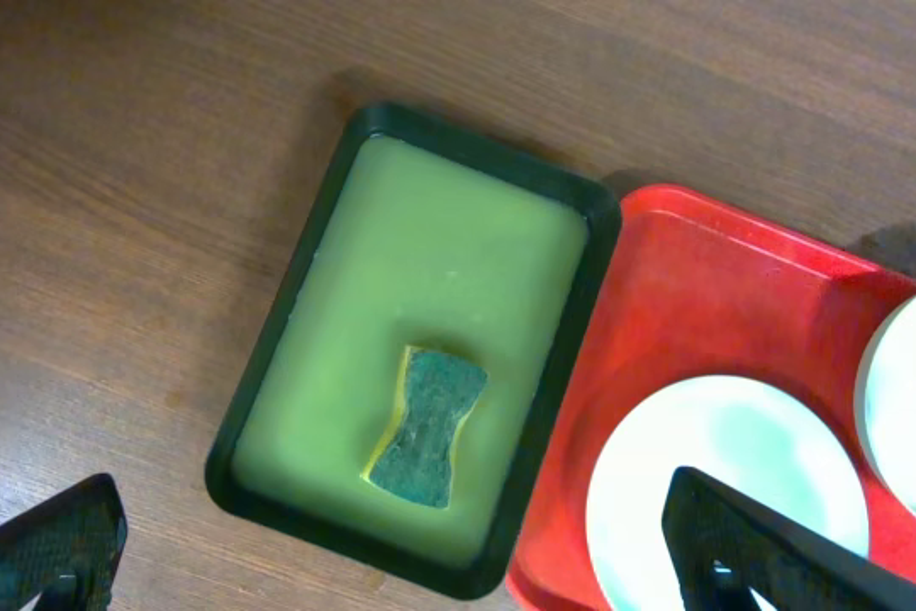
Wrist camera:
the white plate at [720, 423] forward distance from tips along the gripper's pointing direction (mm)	233
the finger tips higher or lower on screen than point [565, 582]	higher
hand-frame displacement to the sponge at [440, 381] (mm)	right by 27, down by 127, forward by 227
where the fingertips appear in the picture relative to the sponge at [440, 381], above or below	below
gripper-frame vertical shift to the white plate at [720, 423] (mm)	down by 166
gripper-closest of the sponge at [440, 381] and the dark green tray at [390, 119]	sponge
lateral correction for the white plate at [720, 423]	right
